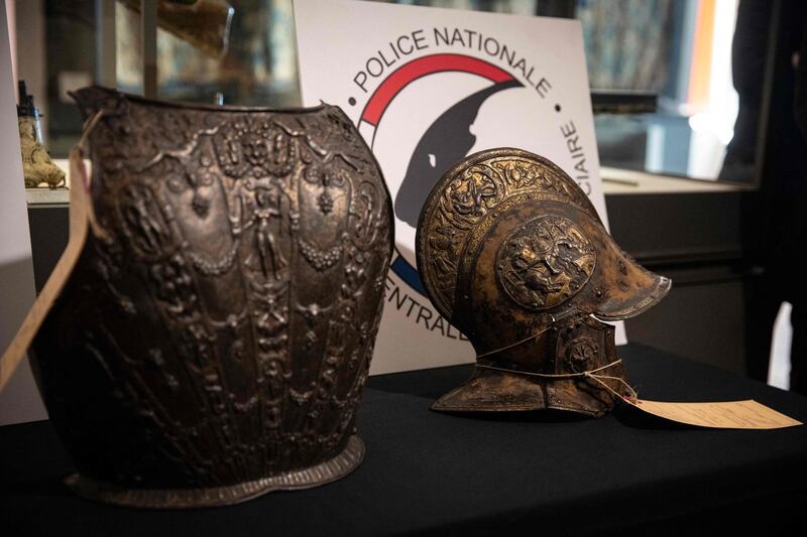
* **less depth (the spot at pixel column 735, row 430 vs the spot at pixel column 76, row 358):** the spot at pixel column 76, row 358
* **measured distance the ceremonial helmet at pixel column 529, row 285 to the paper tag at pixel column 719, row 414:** 0.26 m
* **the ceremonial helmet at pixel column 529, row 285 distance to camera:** 1.45 m
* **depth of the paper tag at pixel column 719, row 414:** 1.51 m
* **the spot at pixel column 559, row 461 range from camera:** 1.37 m
